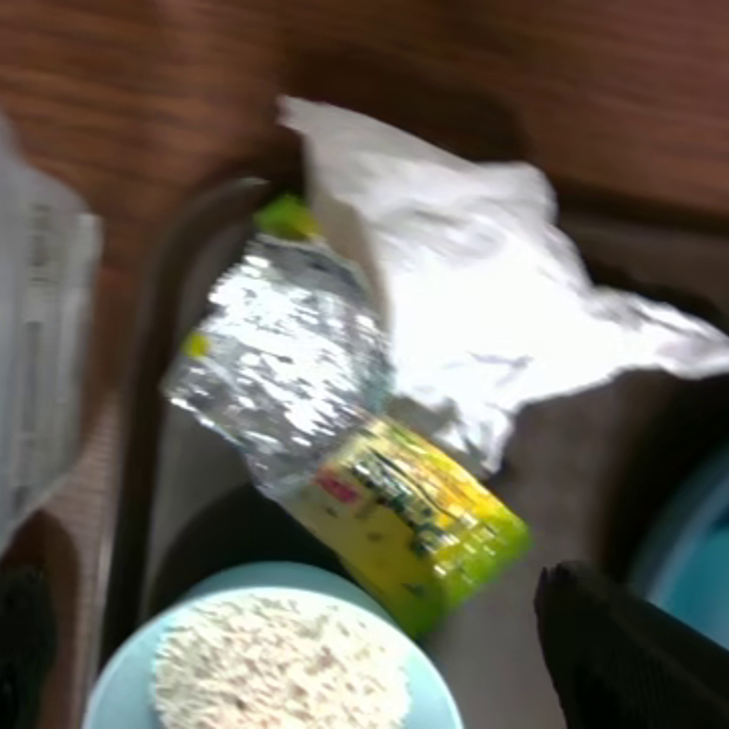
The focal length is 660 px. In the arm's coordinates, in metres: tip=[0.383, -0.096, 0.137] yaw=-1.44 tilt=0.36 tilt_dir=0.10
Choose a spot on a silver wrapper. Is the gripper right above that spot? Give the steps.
Silver wrapper: pixel (278, 373)
Going straight down, the gripper lands at: (285, 429)
Offset right in the image ≈ -0.002 m
Offset up in the image ≈ 0.019 m
Image right, in the arm's axes = (cos(yaw), sin(yaw)) = (cos(-1.44), sin(-1.44)) = (0.130, -0.991)
Image up, in the arm's axes = (-sin(yaw), cos(yaw)) = (0.991, 0.130)
Move = offset right × image right + offset up × image up = -0.002 × (0.130, -0.991) + 0.019 × (0.991, 0.130) = (0.019, 0.004) m
Goal = tip + move = (0.383, -0.096) + (0.019, 0.004) = (0.402, -0.092) m
Distance to move = √(0.019² + 0.004²) = 0.019 m
Lined up (within 0.02 m)? 0.019 < 0.02, so yes
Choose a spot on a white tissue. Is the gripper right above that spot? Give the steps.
White tissue: pixel (509, 333)
Going straight down, the gripper lands at: (285, 429)
Offset right in the image ≈ 0.073 m
Offset up in the image ≈ 0.034 m
Image right, in the arm's axes = (cos(yaw), sin(yaw)) = (cos(-1.44), sin(-1.44)) = (0.130, -0.991)
Image up, in the arm's axes = (-sin(yaw), cos(yaw)) = (0.991, 0.130)
Move = offset right × image right + offset up × image up = 0.073 × (0.130, -0.991) + 0.034 × (0.991, 0.130) = (0.043, -0.068) m
Goal = tip + move = (0.383, -0.096) + (0.043, -0.068) = (0.426, -0.164) m
Distance to move = √(0.043² + (-0.068)²) = 0.080 m
Lined up (within 0.02 m)? 0.080 ≥ 0.02, so no
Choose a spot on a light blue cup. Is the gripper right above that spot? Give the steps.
Light blue cup: pixel (130, 669)
Going straight down, the gripper lands at: (285, 429)
Offset right in the image ≈ -0.051 m
Offset up in the image ≈ -0.080 m
Image right, in the arm's axes = (cos(yaw), sin(yaw)) = (cos(-1.44), sin(-1.44)) = (0.130, -0.991)
Image up, in the arm's axes = (-sin(yaw), cos(yaw)) = (0.991, 0.130)
Move = offset right × image right + offset up × image up = -0.051 × (0.130, -0.991) + (-0.080) × (0.991, 0.130) = (-0.086, 0.040) m
Goal = tip + move = (0.383, -0.096) + (-0.086, 0.040) = (0.297, -0.056) m
Distance to move = √((-0.086)² + 0.040²) = 0.095 m
Lined up (within 0.02 m)? 0.095 ≥ 0.02, so no
